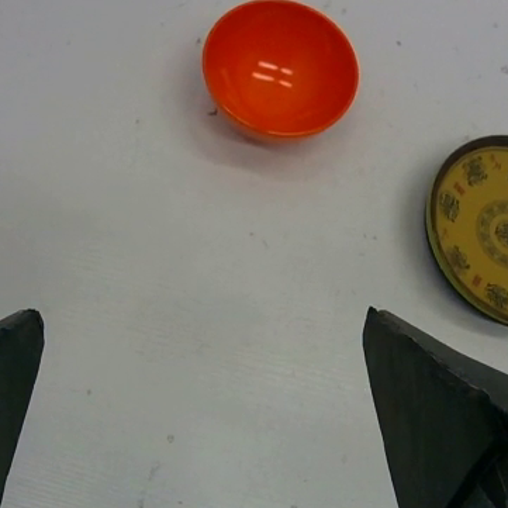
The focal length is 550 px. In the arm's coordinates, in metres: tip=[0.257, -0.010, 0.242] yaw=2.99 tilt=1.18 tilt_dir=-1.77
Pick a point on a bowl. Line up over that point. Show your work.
Bowl: at (279, 66)
Where the gripper would land: (176, 407)
Offset right in the picture ≈ 0.071 m
Offset up in the picture ≈ 0.250 m
Picture right, in the arm's axes = (cos(yaw), sin(yaw)) = (cos(2.99), sin(2.99)) = (-0.989, 0.151)
Picture up, in the arm's axes = (-sin(yaw), cos(yaw)) = (-0.151, -0.989)
Move = offset right × picture right + offset up × picture up = 0.071 × (-0.989, 0.151) + 0.250 × (-0.151, -0.989) = (-0.108, -0.237) m
Goal = tip + move = (0.257, -0.010) + (-0.108, -0.237) = (0.149, -0.247) m
Length of the move = √((-0.108)² + (-0.237)²) = 0.260 m
Lined up to begin with (within 0.02 m)? 0.260 ≥ 0.02, so no
